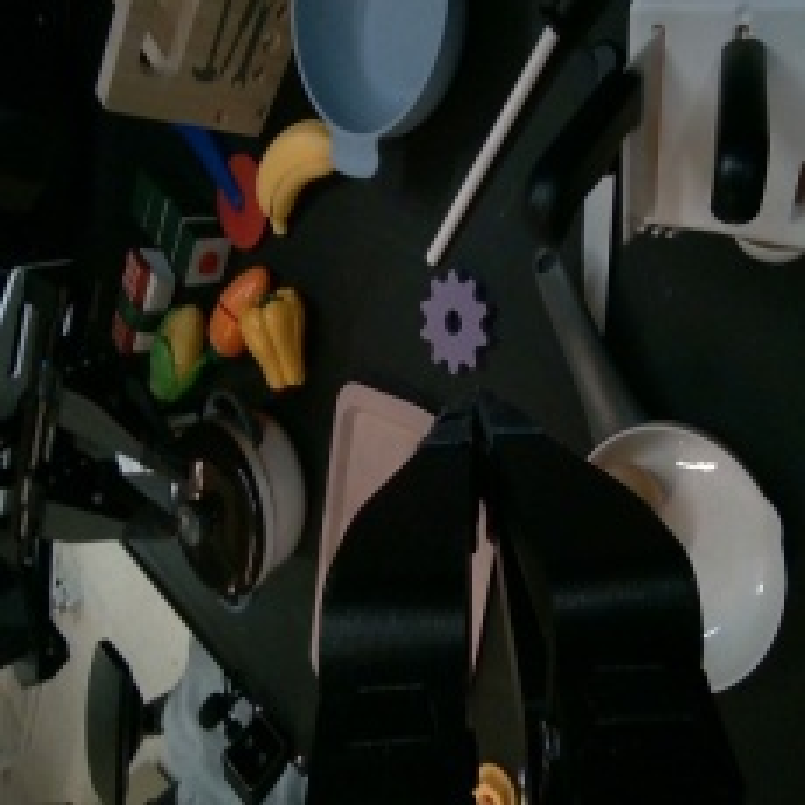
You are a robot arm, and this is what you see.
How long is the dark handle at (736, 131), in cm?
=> 5.0 centimetres
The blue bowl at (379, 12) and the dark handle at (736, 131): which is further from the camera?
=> The blue bowl
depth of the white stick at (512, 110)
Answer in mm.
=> 328 millimetres
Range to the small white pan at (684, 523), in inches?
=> 12.3 inches
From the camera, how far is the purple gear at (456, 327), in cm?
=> 37.4 centimetres
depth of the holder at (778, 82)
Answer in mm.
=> 167 millimetres
